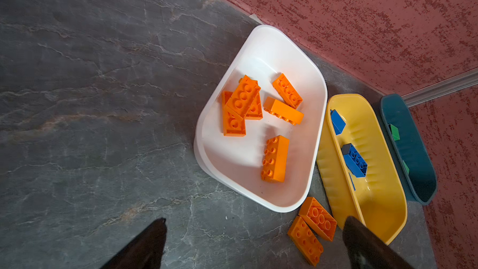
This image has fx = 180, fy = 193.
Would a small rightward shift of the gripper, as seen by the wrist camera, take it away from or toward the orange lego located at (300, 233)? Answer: Toward.
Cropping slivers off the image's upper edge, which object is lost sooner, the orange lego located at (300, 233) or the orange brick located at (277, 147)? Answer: The orange brick.
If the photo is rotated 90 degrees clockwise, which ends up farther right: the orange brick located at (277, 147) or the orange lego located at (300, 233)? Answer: The orange brick.
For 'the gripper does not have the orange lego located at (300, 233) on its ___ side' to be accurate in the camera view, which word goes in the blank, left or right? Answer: Left.
